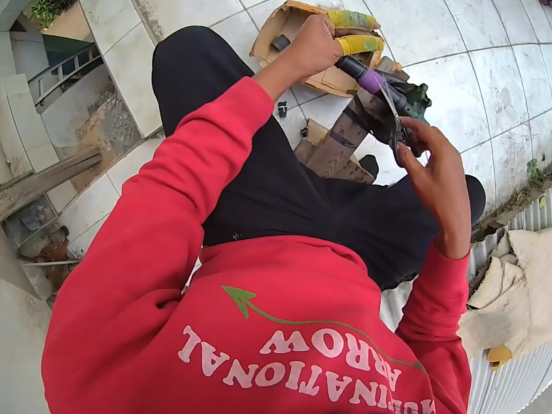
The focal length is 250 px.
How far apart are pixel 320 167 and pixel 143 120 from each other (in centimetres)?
64.8

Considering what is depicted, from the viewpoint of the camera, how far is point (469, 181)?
484 millimetres

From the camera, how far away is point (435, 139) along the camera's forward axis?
0.267 metres

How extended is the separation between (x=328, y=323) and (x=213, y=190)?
0.232 m

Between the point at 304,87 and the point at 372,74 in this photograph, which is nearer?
the point at 372,74

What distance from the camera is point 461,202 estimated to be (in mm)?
249

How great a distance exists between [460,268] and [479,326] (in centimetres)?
102.7

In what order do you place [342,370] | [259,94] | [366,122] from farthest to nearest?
[366,122] > [259,94] > [342,370]

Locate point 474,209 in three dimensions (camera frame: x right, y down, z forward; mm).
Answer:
(505, 0, 480)

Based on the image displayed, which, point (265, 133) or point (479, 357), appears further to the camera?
point (479, 357)

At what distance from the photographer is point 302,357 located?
0.171 meters

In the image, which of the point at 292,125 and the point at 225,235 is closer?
the point at 225,235

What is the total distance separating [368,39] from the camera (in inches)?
11.16

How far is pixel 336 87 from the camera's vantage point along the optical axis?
0.757 meters

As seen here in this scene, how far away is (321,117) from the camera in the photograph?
2.660 ft

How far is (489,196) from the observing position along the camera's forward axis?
0.901 metres

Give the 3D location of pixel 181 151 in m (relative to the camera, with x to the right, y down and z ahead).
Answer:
(-0.123, -0.073, 0.302)

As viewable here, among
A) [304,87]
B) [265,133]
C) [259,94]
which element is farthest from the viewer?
[304,87]

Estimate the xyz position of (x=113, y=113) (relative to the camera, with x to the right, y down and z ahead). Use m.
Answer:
(-0.739, -0.441, 0.906)

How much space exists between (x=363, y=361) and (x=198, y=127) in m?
0.332

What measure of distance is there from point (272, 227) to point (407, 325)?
0.962 ft

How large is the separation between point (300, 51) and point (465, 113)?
903 mm

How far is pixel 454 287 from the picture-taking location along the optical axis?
27.0 cm
